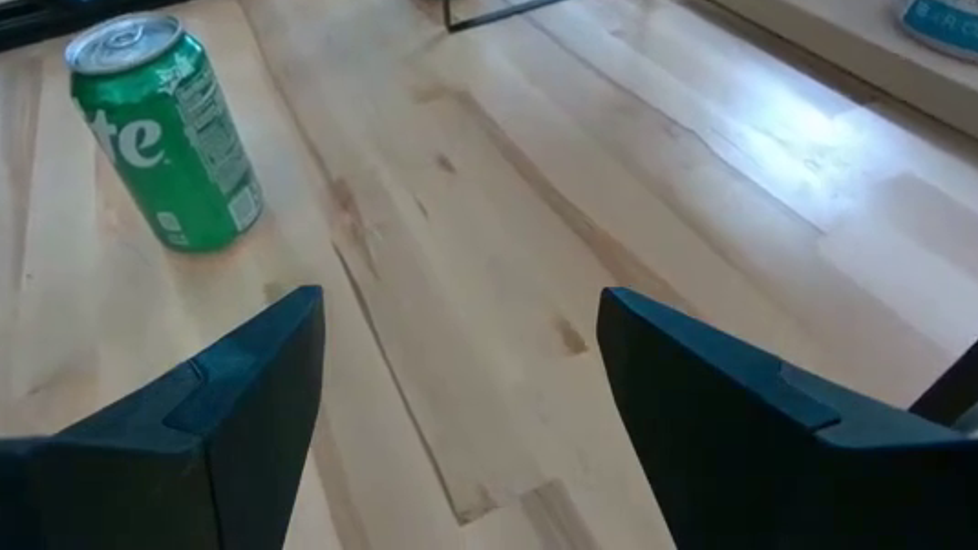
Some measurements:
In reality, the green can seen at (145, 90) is 6 cm wide.
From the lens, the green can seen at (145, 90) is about 27 cm away.
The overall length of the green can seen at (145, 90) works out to 13 cm.
